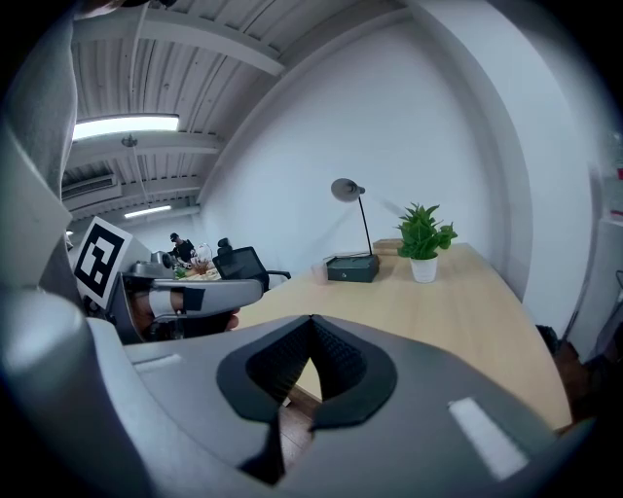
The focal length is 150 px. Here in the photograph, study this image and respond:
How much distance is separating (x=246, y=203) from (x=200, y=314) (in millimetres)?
2025

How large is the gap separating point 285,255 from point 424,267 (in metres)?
1.424

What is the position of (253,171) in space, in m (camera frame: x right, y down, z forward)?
(-0.733, -0.937, 1.647)

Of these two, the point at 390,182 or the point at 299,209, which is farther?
the point at 299,209

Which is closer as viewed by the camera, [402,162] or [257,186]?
[402,162]

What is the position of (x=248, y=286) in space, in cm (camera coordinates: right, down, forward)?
(-5.7, 3.6, 12.3)

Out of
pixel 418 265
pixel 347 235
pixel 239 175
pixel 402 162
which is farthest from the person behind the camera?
pixel 239 175

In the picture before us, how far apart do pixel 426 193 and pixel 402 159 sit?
0.297 m

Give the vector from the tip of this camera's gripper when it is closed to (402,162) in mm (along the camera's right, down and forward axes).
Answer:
(652, -654, 766)

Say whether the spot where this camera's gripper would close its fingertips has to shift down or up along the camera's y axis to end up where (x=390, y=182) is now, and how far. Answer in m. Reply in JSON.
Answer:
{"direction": "up", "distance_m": 0.526}

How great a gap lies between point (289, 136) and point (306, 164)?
39.0 cm

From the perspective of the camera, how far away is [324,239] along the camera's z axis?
136.8 cm

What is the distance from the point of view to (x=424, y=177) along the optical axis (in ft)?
2.679

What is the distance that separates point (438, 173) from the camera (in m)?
0.757

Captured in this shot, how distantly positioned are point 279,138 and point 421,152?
4.398ft

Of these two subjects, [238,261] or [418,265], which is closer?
[418,265]

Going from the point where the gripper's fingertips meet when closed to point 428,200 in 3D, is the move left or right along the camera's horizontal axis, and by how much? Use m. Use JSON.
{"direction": "right", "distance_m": 0.818}

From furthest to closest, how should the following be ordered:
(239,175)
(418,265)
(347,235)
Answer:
(239,175) > (347,235) > (418,265)

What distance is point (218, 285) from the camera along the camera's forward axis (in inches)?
4.24

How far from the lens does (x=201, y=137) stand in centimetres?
163.5

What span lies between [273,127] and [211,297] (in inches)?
74.19

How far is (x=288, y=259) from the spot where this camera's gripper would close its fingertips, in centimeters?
158.3

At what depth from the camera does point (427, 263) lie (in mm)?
432

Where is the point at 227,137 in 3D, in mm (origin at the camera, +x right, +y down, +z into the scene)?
(-1237, -1589, 1670)

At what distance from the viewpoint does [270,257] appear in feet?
6.009

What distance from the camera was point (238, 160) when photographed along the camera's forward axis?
5.757ft

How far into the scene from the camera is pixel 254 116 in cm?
141.4
